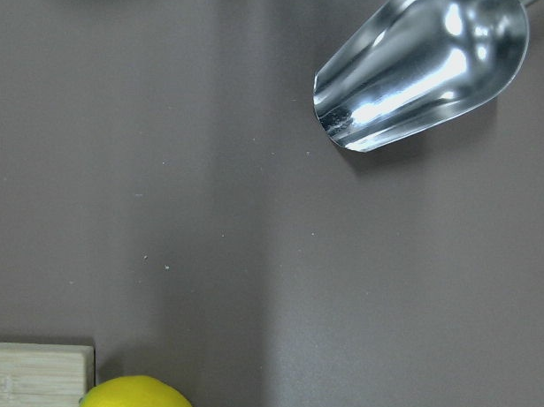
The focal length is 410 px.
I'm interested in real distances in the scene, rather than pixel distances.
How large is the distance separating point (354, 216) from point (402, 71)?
0.363 ft

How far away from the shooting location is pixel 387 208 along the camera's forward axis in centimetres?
31.2

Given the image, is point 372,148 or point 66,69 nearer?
point 372,148

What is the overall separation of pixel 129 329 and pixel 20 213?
13.0cm

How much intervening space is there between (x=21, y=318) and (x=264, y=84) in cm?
27.3

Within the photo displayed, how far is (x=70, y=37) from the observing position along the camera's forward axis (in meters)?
0.332

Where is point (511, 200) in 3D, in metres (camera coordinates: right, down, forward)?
(0.180, -0.002, 0.304)

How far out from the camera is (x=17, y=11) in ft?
1.100

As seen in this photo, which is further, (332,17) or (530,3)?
(332,17)

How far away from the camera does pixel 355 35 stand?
0.971 ft

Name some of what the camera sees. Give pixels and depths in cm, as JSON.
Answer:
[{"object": "metal scoop", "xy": [427, 68], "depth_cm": 28.1}]

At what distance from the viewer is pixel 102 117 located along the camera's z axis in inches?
12.98

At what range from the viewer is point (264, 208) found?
1.047 ft

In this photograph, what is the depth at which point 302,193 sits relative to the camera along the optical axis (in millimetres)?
317

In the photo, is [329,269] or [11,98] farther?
[11,98]

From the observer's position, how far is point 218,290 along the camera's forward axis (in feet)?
1.058

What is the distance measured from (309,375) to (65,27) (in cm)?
34.0

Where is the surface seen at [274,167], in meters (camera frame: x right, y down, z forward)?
(0.002, -0.028, 0.318)
